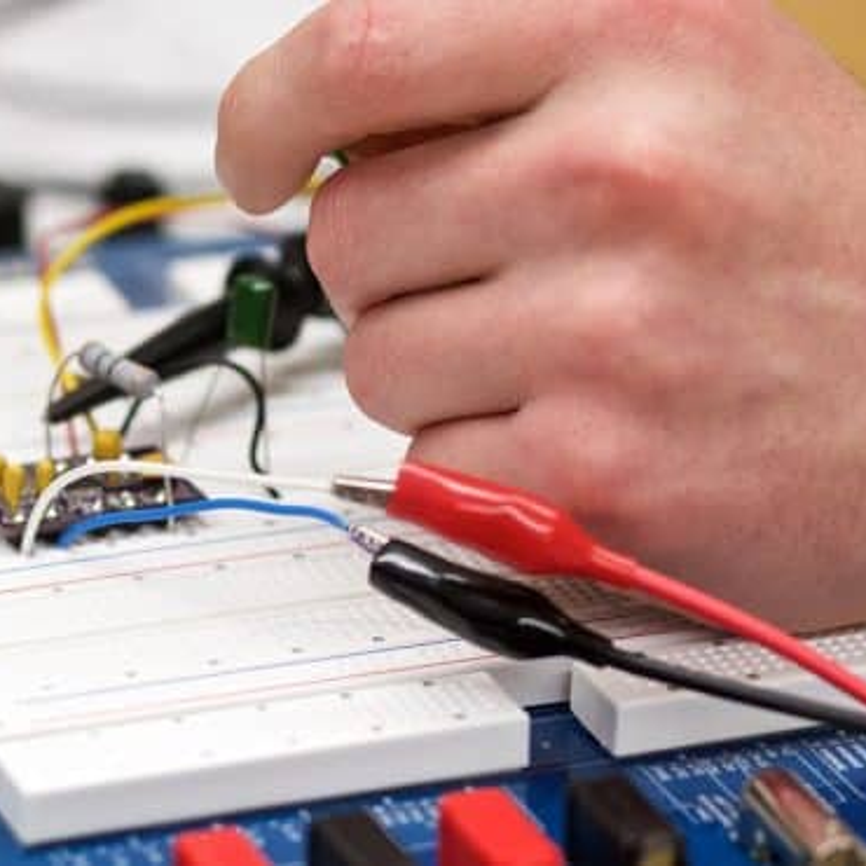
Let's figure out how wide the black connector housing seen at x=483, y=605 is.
0.5 inches
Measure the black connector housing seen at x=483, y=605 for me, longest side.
1.6 inches
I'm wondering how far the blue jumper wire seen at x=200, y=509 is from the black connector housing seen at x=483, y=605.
3.0 inches
